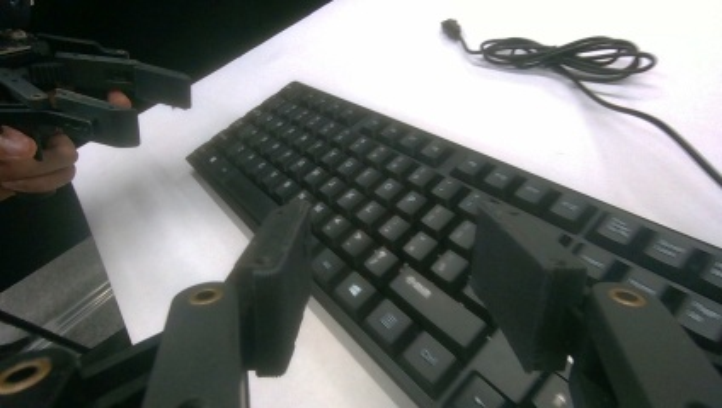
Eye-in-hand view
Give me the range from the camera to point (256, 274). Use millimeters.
I'd say 69 millimeters.

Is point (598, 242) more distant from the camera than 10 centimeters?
Yes.

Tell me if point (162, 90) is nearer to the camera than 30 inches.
Yes.

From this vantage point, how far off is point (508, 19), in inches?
I'd estimate 14.7 inches.

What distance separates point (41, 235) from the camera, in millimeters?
The camera is 1121 millimeters from point (41, 235).

